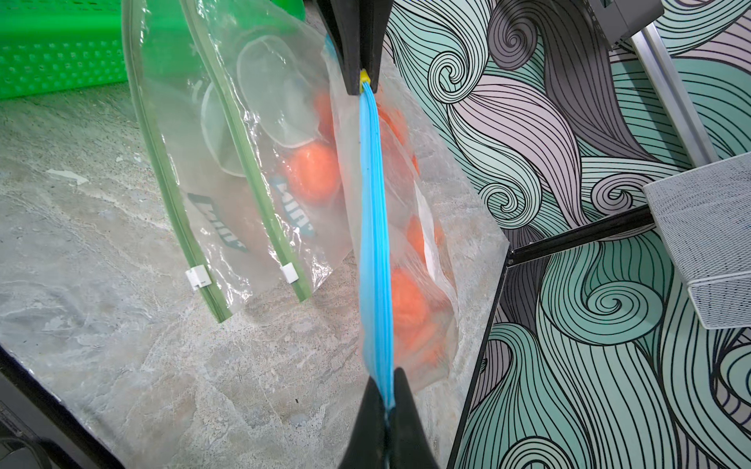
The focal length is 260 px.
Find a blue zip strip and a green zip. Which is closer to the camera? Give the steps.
Blue zip strip: pixel (376, 313), depth ≈ 8.8 cm
Green zip: pixel (155, 145), depth ≈ 24.0 cm
Comparison: 8.8 < 24.0
Closer: blue zip strip
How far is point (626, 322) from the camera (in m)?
0.438
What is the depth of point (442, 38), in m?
0.623
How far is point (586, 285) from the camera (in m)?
0.531
